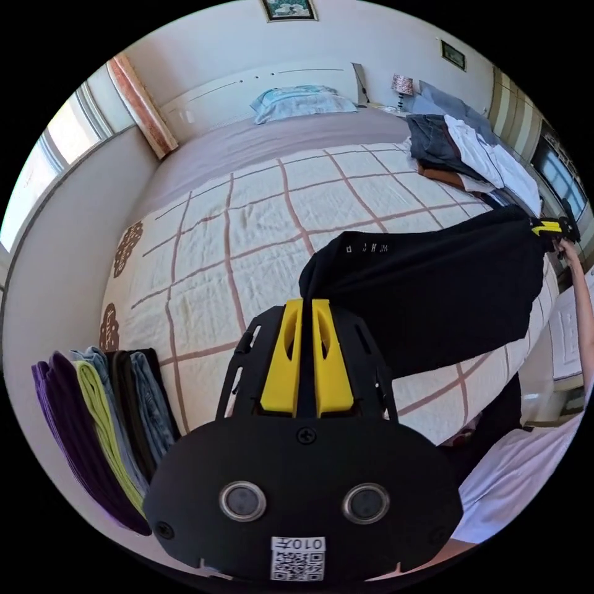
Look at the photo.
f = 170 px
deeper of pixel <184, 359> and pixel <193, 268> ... pixel <193, 268>
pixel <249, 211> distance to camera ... 42.2 cm
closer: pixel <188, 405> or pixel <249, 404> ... pixel <249, 404>
